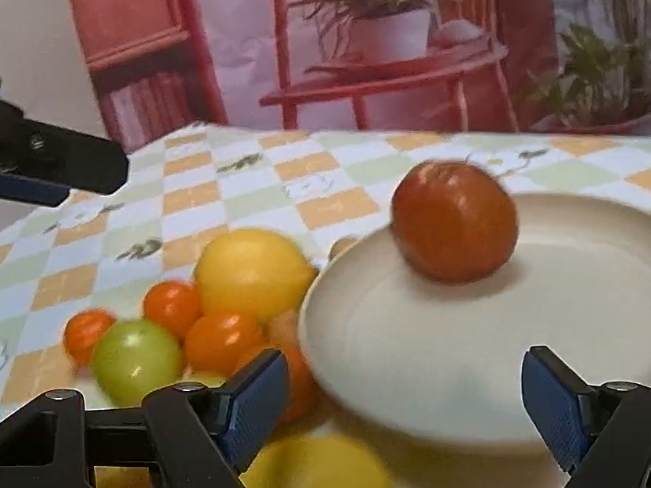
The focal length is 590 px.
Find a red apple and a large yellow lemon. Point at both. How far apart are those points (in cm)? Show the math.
Red apple: pixel (454, 220), depth ≈ 28.7 cm
Large yellow lemon: pixel (253, 274), depth ≈ 28.0 cm
Offset in the image plane ≈ 10.2 cm
Depth offset = 28.7 - 28.0 = 0.7 cm
Total distance = sqrt(offset in the image plane^2 + depth offset^2) = sqrt(10.2^2 + 0.7^2) = 10.2 cm
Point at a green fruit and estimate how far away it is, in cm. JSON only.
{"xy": [138, 360], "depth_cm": 23.5}
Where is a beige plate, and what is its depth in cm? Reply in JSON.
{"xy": [629, 301], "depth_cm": 26.7}
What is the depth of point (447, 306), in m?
0.291
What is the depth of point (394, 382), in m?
0.248
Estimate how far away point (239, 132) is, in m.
0.665
